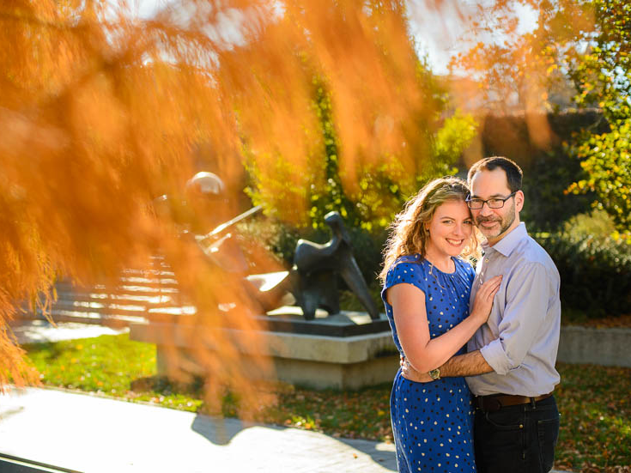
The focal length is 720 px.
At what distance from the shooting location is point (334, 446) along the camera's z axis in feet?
22.4

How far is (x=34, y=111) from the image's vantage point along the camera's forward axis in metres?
1.27

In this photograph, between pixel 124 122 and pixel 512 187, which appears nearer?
pixel 124 122

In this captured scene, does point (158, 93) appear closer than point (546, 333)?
Yes

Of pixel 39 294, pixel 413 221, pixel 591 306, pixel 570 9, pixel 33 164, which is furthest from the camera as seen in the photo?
pixel 591 306

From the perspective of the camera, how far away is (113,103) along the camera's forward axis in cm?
128

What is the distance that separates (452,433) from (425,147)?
194 centimetres

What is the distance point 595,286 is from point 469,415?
10191 mm

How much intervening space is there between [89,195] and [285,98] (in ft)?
1.35

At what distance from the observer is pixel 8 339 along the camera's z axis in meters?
1.75

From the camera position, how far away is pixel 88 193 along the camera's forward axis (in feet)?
4.03

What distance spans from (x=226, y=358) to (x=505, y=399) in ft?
5.73

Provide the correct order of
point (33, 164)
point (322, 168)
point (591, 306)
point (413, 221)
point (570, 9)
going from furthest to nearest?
1. point (591, 306)
2. point (413, 221)
3. point (570, 9)
4. point (322, 168)
5. point (33, 164)

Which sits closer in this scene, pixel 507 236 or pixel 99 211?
pixel 99 211

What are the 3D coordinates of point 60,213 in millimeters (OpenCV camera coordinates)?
(-439, -40, 1234)

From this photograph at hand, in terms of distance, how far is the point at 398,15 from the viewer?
1.33 meters

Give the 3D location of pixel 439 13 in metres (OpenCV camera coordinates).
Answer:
(0.22, -0.39, 1.27)

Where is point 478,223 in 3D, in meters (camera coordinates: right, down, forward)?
(0.69, -0.05, 3.04)

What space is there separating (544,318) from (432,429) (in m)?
0.65

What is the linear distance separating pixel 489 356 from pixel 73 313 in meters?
15.6

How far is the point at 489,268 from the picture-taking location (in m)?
3.12

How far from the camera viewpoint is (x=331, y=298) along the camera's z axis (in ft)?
33.6

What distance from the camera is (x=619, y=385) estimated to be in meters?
9.67
